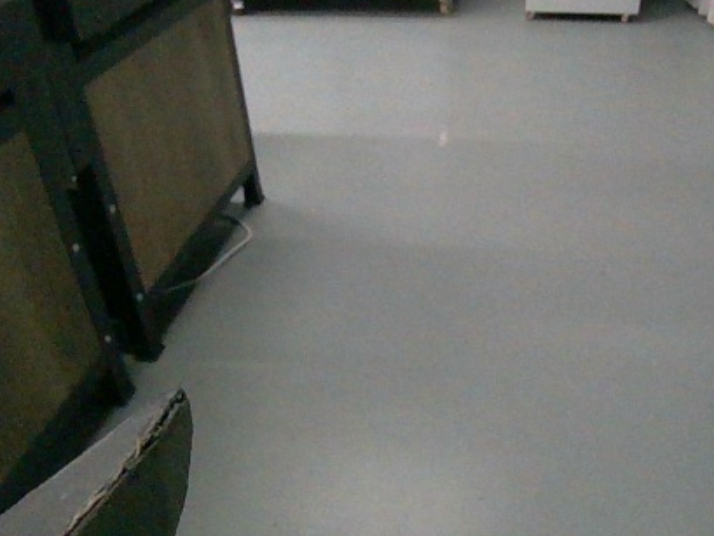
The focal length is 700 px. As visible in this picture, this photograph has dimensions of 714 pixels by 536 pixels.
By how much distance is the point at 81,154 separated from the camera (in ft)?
3.544

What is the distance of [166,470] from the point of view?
9.2cm

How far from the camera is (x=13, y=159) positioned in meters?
0.974

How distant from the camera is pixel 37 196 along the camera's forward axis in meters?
1.026

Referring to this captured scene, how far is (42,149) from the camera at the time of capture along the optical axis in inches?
39.75

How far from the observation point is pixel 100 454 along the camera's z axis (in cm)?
8.5

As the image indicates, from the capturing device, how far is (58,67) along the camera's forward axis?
1020mm
